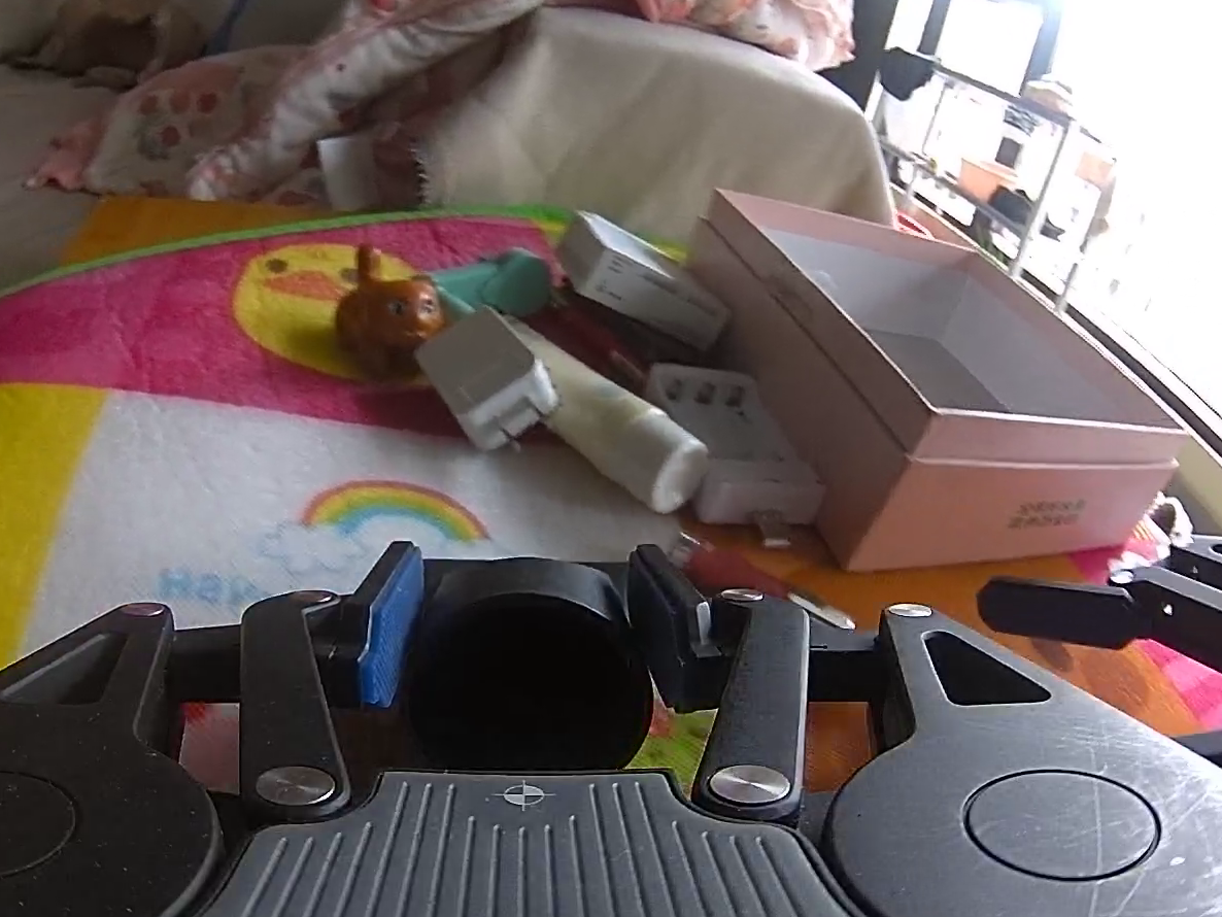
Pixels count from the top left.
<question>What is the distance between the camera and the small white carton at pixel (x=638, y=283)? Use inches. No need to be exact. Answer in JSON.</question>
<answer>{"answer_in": 13}</answer>
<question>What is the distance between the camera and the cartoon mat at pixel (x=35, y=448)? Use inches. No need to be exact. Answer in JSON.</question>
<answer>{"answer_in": 8}</answer>
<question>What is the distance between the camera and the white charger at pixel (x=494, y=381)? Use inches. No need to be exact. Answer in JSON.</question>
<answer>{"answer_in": 10}</answer>
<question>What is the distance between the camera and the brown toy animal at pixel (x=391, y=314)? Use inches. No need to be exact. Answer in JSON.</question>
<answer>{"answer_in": 11}</answer>
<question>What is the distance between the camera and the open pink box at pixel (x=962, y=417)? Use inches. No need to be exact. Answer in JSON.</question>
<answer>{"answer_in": 9}</answer>
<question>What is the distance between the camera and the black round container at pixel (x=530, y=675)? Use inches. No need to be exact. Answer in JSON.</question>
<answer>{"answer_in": 5}</answer>
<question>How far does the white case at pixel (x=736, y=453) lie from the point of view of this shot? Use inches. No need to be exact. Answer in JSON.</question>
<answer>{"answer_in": 11}</answer>
